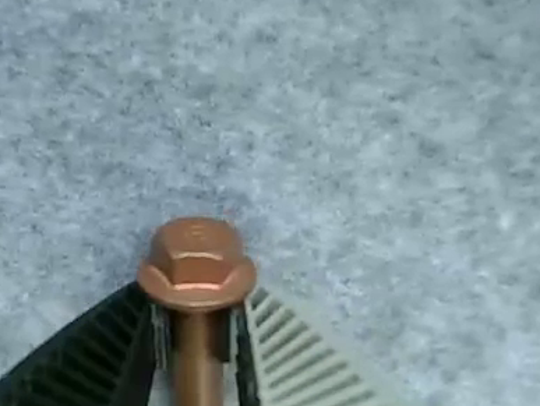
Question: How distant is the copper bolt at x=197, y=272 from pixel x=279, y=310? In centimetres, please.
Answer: about 1.6 cm

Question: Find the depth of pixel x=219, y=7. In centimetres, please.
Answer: about 9.6 cm

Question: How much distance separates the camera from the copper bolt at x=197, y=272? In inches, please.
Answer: about 3.9 in

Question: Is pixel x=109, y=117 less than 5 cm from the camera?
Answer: no

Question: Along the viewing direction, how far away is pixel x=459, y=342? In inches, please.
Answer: about 4.8 in

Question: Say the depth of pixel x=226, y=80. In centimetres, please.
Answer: about 10.0 cm

